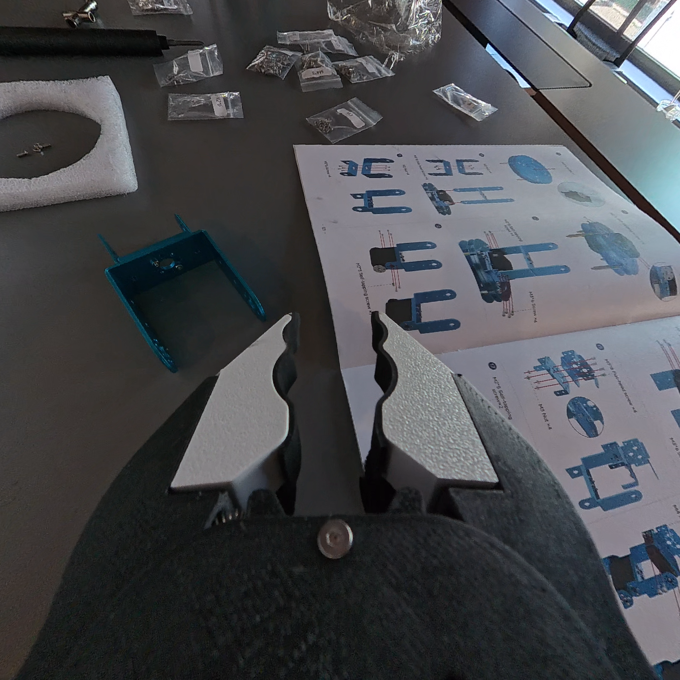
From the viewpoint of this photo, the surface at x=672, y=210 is 280 mm away.
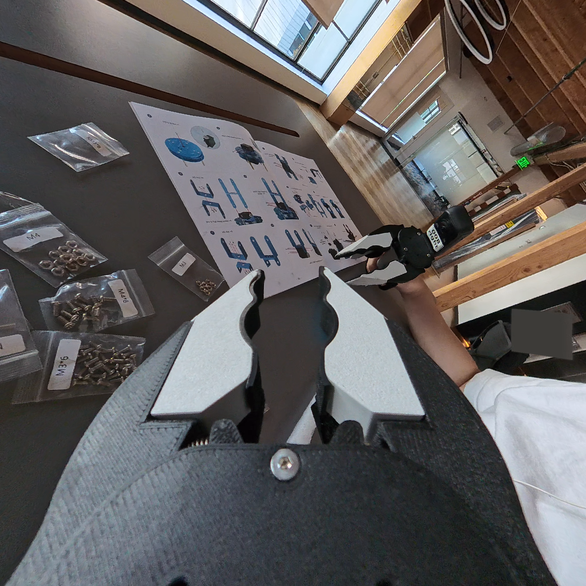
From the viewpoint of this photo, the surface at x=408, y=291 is 475 mm away.
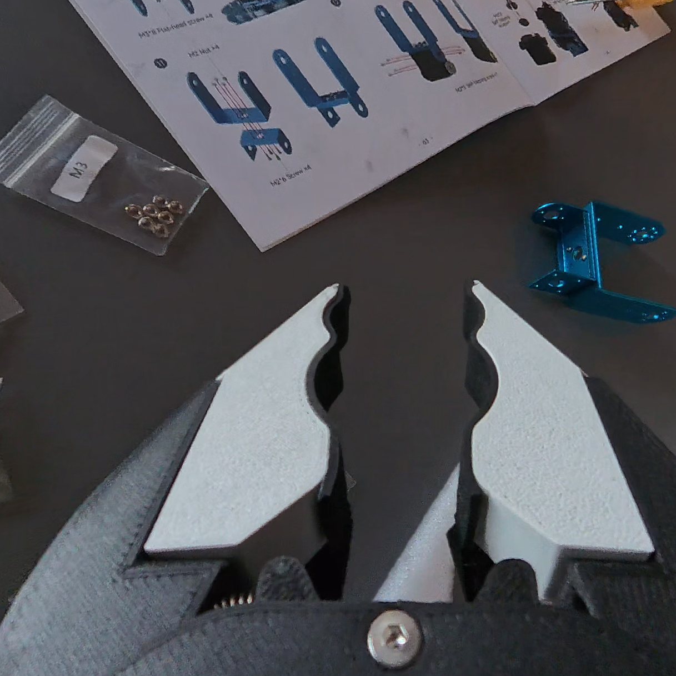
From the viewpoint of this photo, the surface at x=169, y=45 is 211 mm away.
